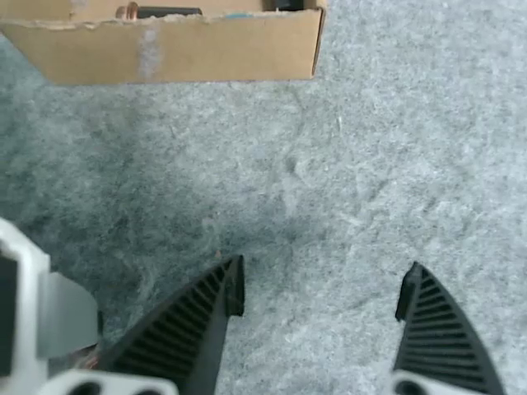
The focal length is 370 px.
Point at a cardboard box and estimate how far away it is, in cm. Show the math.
Location: (76, 41)
Endpoints: (12, 42), (319, 42)
Size in pixels = 319 - 12 = 307 px
True size ≈ 14.8 cm
Distance from the camera = focal length · true size / size in pixels = 370 · 14.8 / 307 = 17.8 cm
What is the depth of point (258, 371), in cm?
16.4
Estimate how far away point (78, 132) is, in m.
0.202
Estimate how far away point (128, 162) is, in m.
0.196
